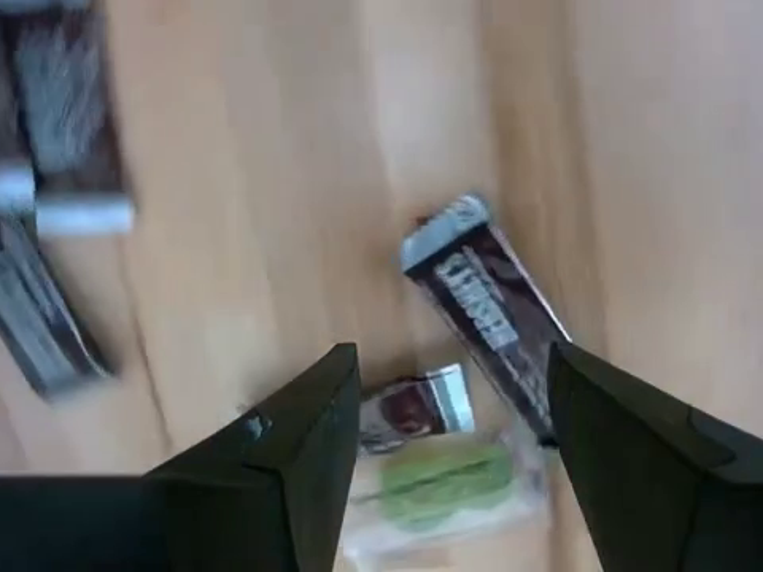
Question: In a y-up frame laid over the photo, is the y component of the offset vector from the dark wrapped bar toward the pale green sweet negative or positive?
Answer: negative

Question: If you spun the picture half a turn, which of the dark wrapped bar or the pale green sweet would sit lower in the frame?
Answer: the dark wrapped bar

